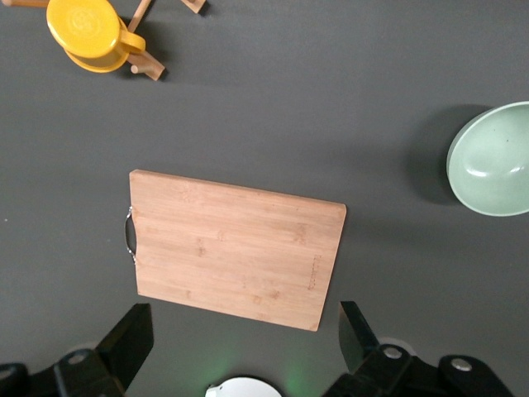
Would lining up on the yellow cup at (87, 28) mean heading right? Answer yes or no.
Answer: no
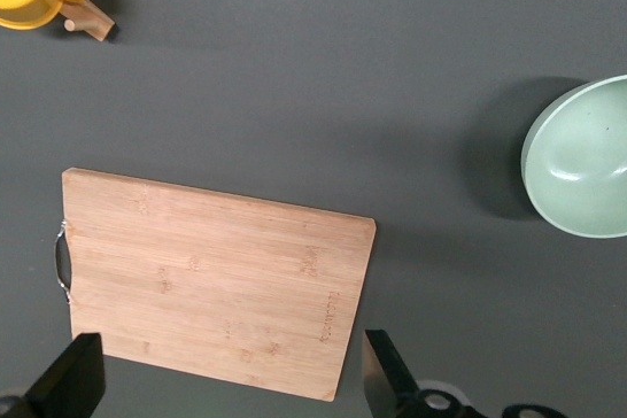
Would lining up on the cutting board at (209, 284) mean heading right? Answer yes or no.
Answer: no
